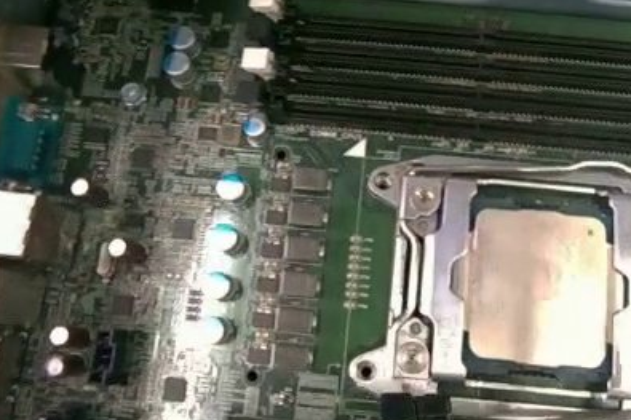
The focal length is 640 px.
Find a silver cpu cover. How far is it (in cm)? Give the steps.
Pixel: (545, 291)
Endpoints: (528, 403), (550, 167)
Span in the image = √((550 - 528)² + (403 - 167)²) = 237 px
True span ≈ 6.9 cm
Depth = focal length × true span / span in the image = 640 × 6.9 / 237 = 18.6 cm
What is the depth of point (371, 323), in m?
0.183
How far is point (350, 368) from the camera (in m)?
0.180
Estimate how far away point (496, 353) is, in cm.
17.5
